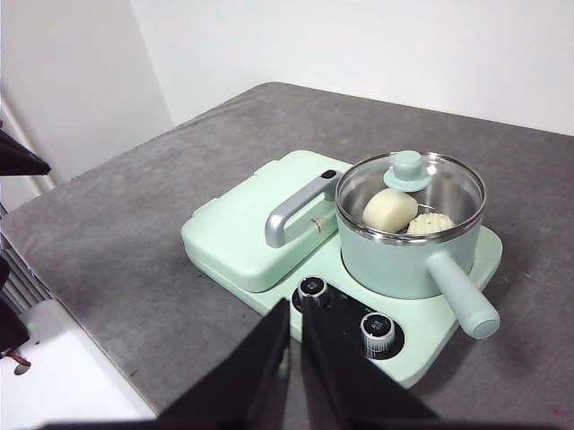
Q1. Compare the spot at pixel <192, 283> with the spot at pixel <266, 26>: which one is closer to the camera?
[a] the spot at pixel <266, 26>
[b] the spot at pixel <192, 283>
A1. [b] the spot at pixel <192, 283>

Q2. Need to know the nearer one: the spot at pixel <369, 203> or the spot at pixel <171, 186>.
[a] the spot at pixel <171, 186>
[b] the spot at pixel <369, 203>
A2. [b] the spot at pixel <369, 203>

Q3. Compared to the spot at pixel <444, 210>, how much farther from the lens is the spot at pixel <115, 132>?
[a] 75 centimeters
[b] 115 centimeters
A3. [b] 115 centimeters

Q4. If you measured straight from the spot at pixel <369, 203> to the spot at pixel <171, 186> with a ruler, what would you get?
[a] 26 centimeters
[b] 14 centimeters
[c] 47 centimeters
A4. [c] 47 centimeters

